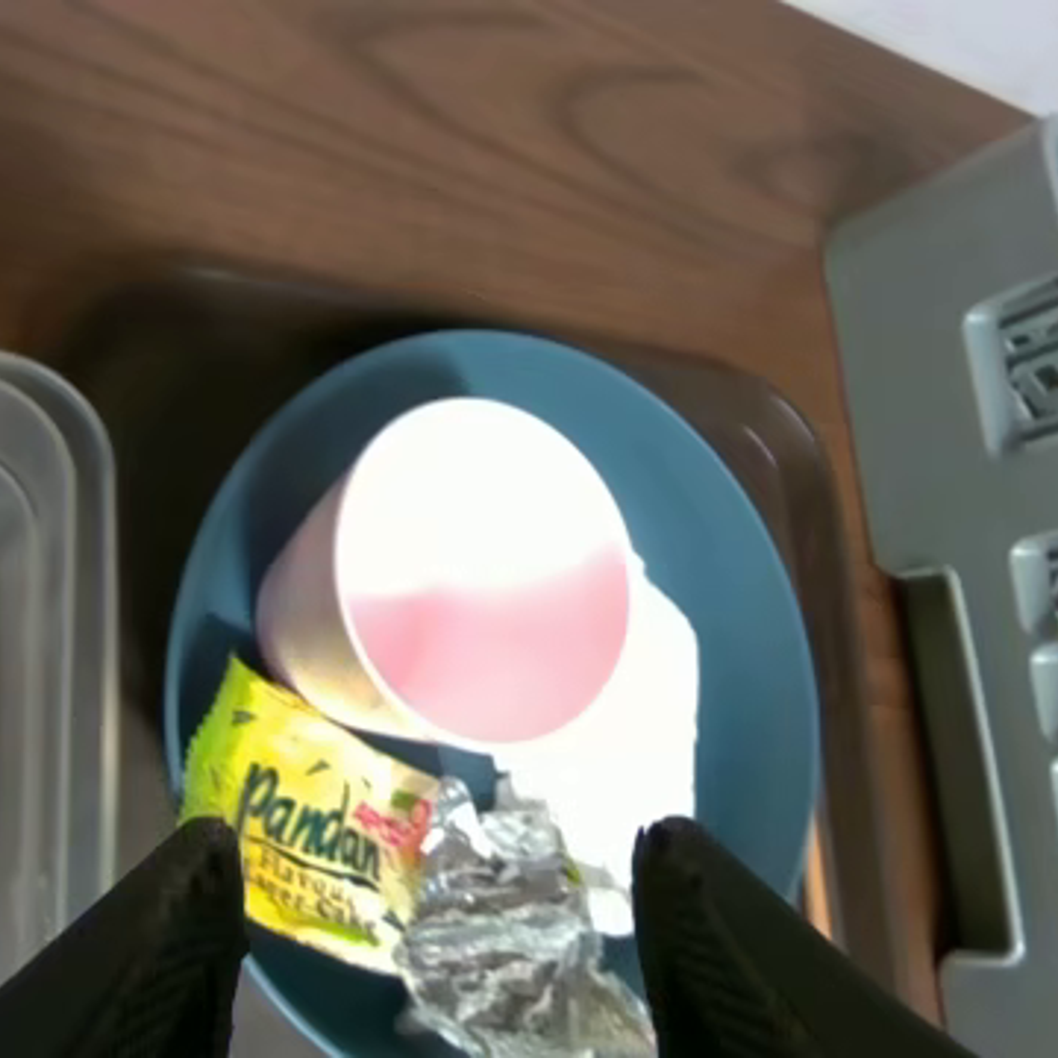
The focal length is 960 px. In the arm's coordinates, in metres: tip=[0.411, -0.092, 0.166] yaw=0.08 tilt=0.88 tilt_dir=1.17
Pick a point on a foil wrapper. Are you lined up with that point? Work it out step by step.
Foil wrapper: at (518, 997)
Where the gripper would land if it went straight down: (102, 834)
Error right in the image ≈ 0.089 m
Error up in the image ≈ -0.035 m
Image right, in the arm's axes = (cos(yaw), sin(yaw)) = (cos(0.08), sin(0.08)) = (0.997, 0.080)
Image up, in the arm's axes = (-sin(yaw), cos(yaw)) = (-0.080, 0.997)
Move = error right × image right + error up × image up = 0.089 × (0.997, 0.080) + (-0.035) × (-0.080, 0.997) = (0.092, -0.028) m
Target = tip + move = (0.411, -0.092) + (0.092, -0.028) = (0.503, -0.120) m
Length of the move = √(0.092² + (-0.028)²) = 0.096 m
Lined up (within 0.02 m)? 0.096 ≥ 0.02, so no
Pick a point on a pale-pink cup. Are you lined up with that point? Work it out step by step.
Pale-pink cup: at (427, 665)
Where the gripper would land if it went straight down: (102, 834)
Error right in the image ≈ 0.045 m
Error up in the image ≈ 0.036 m
Image right, in the arm's axes = (cos(yaw), sin(yaw)) = (cos(0.08), sin(0.08)) = (0.997, 0.080)
Image up, in the arm's axes = (-sin(yaw), cos(yaw)) = (-0.080, 0.997)
Move = error right × image right + error up × image up = 0.045 × (0.997, 0.080) + 0.036 × (-0.080, 0.997) = (0.042, 0.039) m
Target = tip + move = (0.411, -0.092) + (0.042, 0.039) = (0.453, -0.053) m
Length of the move = √(0.042² + 0.039²) = 0.057 m
Lined up (within 0.02 m)? 0.057 ≥ 0.02, so no
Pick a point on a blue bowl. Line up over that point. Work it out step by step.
Blue bowl: at (703, 542)
Where the gripper would land if it went straight down: (102, 834)
Error right in the image ≈ 0.170 m
Error up in the image ≈ 0.092 m
Image right, in the arm's axes = (cos(yaw), sin(yaw)) = (cos(0.08), sin(0.08)) = (0.997, 0.080)
Image up, in the arm's axes = (-sin(yaw), cos(yaw)) = (-0.080, 0.997)
Move = error right × image right + error up × image up = 0.170 × (0.997, 0.080) + 0.092 × (-0.080, 0.997) = (0.162, 0.105) m
Target = tip + move = (0.411, -0.092) + (0.162, 0.105) = (0.573, 0.013) m
Length of the move = √(0.162² + 0.105²) = 0.193 m
Lined up before moving (within 0.02 m)? 0.193 ≥ 0.02, so no
